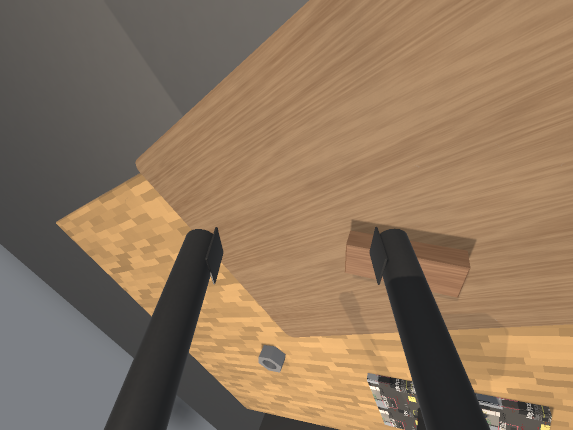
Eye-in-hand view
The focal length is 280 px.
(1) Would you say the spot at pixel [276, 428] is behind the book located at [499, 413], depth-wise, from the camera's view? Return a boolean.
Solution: True
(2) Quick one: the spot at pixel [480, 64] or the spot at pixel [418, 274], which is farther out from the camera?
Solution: The spot at pixel [480, 64]
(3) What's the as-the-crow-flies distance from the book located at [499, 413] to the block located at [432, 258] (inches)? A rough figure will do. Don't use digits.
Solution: Ten inches
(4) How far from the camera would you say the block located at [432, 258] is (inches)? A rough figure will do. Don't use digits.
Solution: Nine inches
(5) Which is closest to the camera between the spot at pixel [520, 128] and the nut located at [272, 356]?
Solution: The spot at pixel [520, 128]
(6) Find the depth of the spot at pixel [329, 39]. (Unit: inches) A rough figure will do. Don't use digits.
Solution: Seven inches
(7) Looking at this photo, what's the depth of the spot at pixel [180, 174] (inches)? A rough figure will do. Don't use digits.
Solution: Twelve inches
